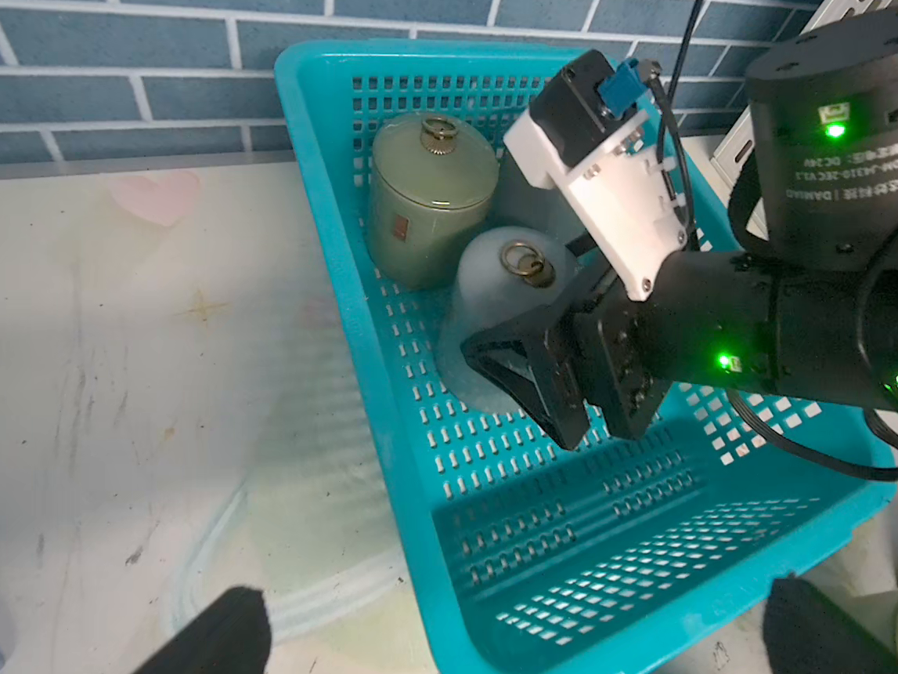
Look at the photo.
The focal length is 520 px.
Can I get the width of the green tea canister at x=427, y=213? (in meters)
The width across the green tea canister at x=427, y=213 works out to 0.08 m.
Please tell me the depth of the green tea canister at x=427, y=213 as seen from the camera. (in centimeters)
In this image, the depth of the green tea canister at x=427, y=213 is roughly 32 cm.
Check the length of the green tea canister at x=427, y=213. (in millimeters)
In the real world, the longest dimension of the green tea canister at x=427, y=213 is about 111 mm.
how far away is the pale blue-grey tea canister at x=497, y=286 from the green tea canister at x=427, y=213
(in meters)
The real-world distance between the green tea canister at x=427, y=213 and the pale blue-grey tea canister at x=497, y=286 is approximately 0.07 m.
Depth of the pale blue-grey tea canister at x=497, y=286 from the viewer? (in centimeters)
From where the picture was taken, the pale blue-grey tea canister at x=497, y=286 is about 28 cm away.
